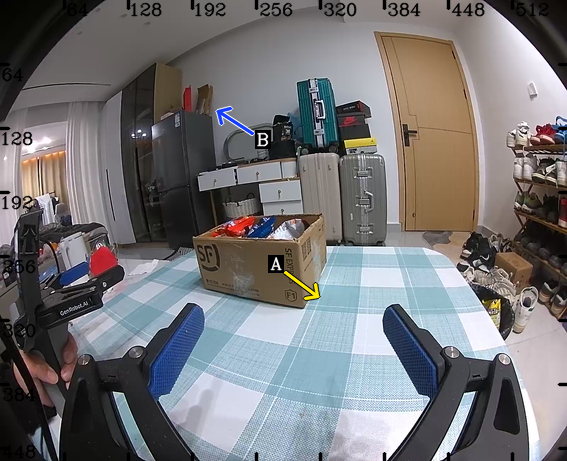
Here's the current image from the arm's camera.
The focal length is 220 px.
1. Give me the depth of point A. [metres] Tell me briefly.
Roughly 0.36 m.
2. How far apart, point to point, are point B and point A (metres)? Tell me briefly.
Somewhere around 2.82 m.
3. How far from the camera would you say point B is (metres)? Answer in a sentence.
The depth is 2.28 m.
